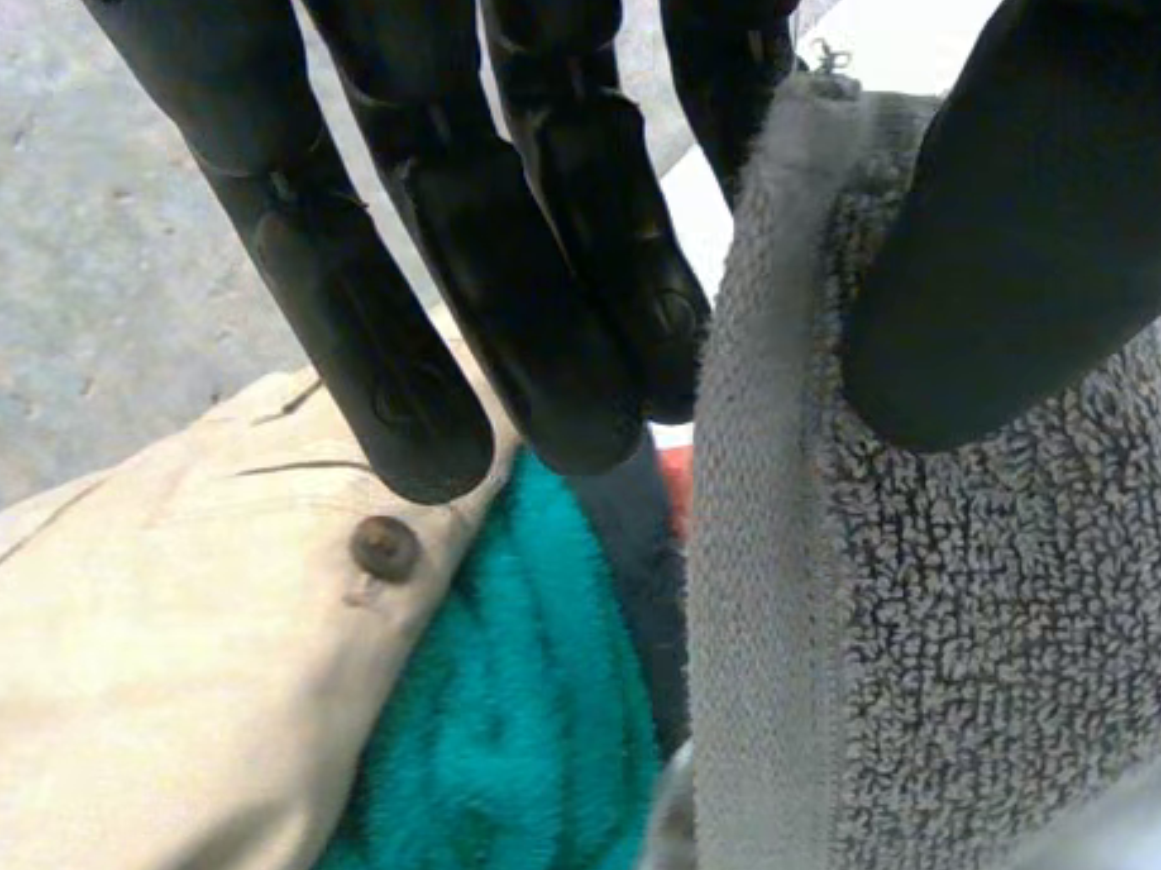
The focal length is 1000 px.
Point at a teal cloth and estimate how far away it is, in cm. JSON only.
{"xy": [479, 808], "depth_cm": 22.3}
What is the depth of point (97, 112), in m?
0.53
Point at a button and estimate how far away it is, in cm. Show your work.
Location: (385, 547)
Edge pixels: (355, 534), (416, 565)
Size in the image = √((416 - 355)² + (565 - 534)²) = 68 px
Actual size ≈ 1.5 cm
Distance = focal length · actual size / size in the image = 1000 · 1.5 / 68 = 22.1 cm
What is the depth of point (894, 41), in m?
0.59
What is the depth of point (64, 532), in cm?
24.7
